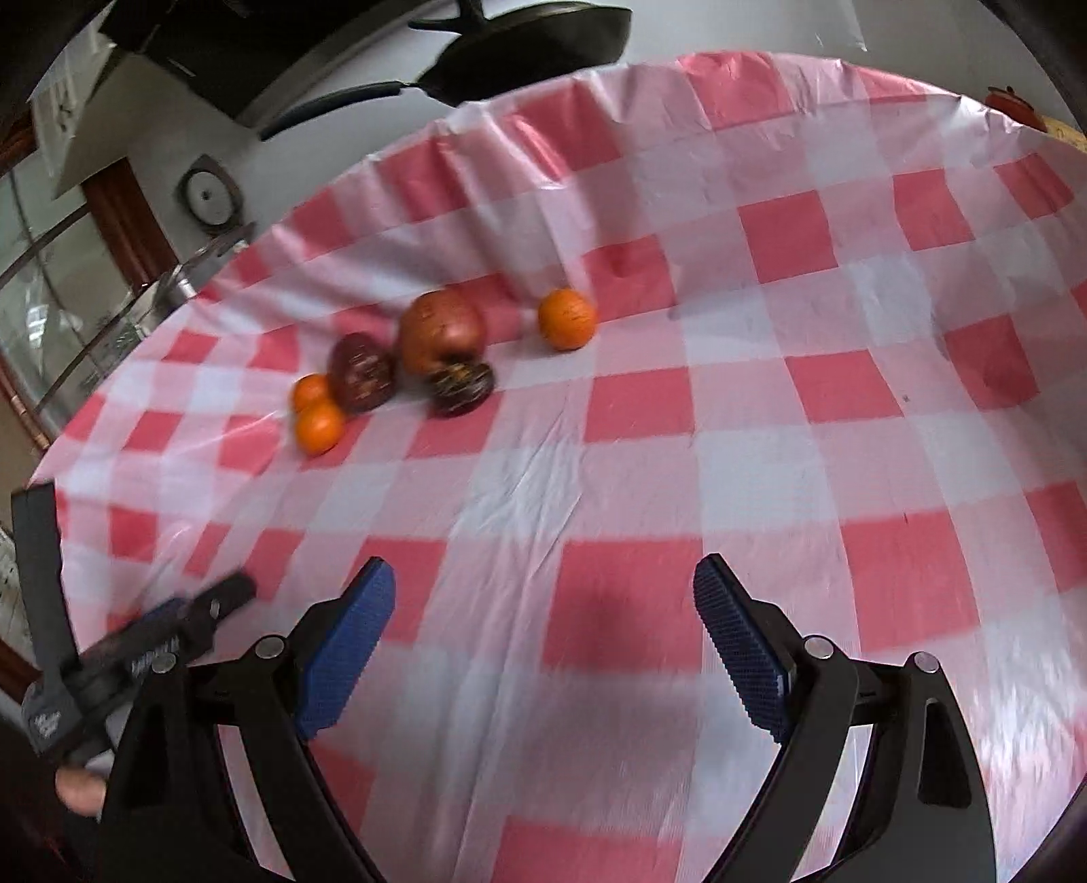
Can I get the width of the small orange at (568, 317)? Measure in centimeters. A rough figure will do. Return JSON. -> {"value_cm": 4}
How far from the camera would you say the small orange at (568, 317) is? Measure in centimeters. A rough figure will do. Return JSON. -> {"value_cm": 26}
